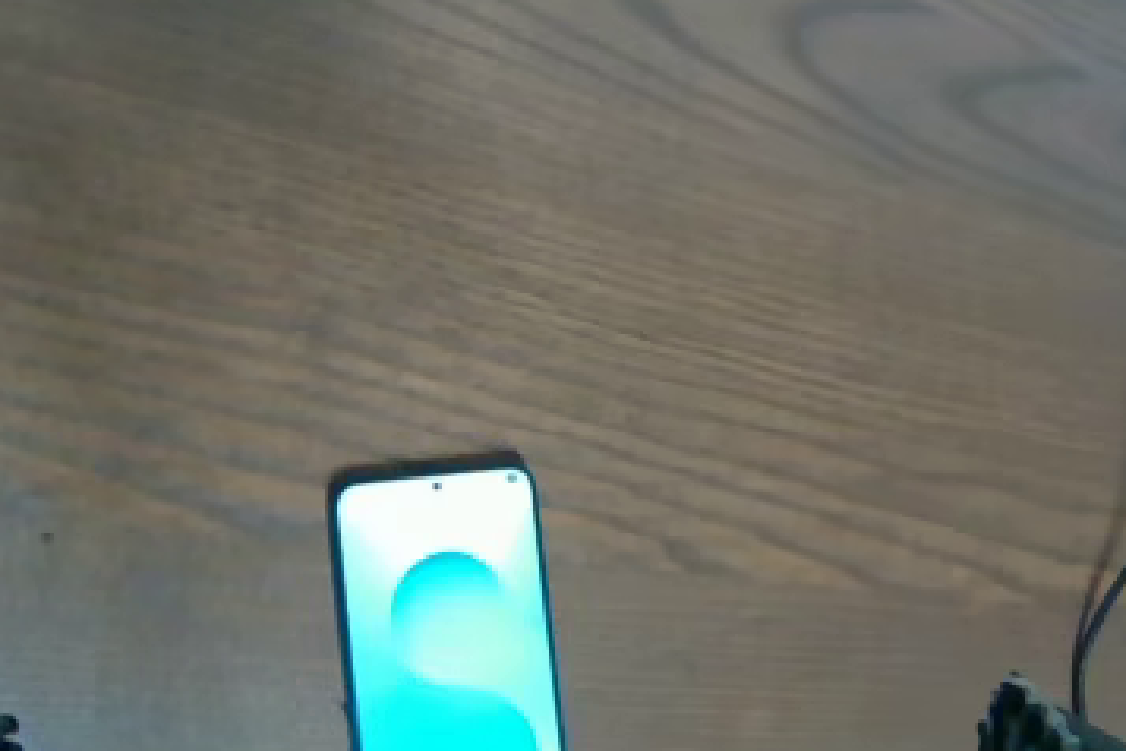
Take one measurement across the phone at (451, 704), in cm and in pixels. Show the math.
True size ≈ 7.4 cm
Opposite edges: (351, 716), (558, 693)
Size in pixels = √((558 − 351)² + (716 − 693)²) = 208 px
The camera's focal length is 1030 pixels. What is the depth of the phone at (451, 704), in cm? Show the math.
Distance = focal length × true size ÷ size in pixels = 1030 × 7.4 ÷ 208 = 36.6 cm
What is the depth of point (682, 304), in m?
0.419
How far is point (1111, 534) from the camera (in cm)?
50.8
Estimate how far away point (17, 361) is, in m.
0.313
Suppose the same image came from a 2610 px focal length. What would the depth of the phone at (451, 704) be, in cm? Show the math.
Distance = focal length × true size ÷ size in pixels = 2610 × 7.4 ÷ 208 = 92.9 cm
